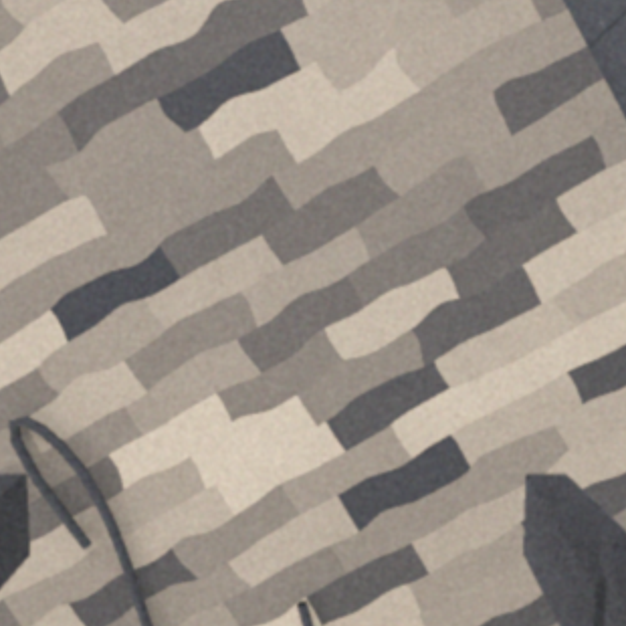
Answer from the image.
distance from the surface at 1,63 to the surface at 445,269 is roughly 0.122 metres
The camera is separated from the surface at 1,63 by 0.228 metres.
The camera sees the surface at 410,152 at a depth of 0.227 metres.
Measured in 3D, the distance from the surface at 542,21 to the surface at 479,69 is 0.019 metres.
